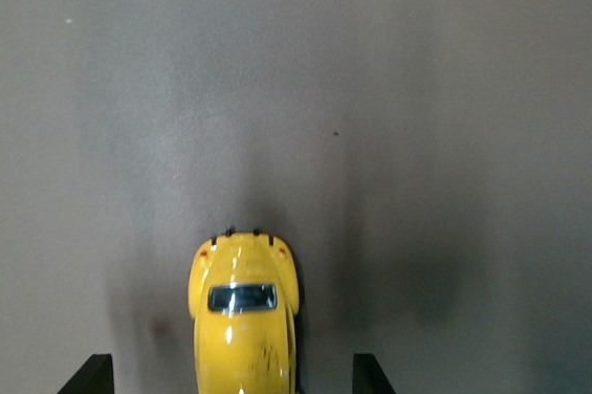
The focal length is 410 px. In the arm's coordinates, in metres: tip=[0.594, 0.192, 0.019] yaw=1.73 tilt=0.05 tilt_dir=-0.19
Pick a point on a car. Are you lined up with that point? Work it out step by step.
Car: pixel (244, 345)
Going straight down, the gripper lands at: (234, 361)
Gap right in the image ≈ 0.005 m
Gap up in the image ≈ 0.013 m
Image right, in the arm's axes = (cos(yaw), sin(yaw)) = (cos(1.73), sin(1.73)) = (-0.159, 0.987)
Image up, in the arm's axes = (-sin(yaw), cos(yaw)) = (-0.987, -0.159)
Move = gap right · image right + gap up · image up = 0.005 · (-0.159, 0.987) + 0.013 · (-0.987, -0.159) = (-0.014, 0.003) m
Target = tip + move = (0.594, 0.192) + (-0.014, 0.003) = (0.580, 0.195) m
Length of the move = √((-0.014)² + 0.003²) = 0.014 m
Lined up (within 0.02 m)? 0.014 < 0.02, so yes
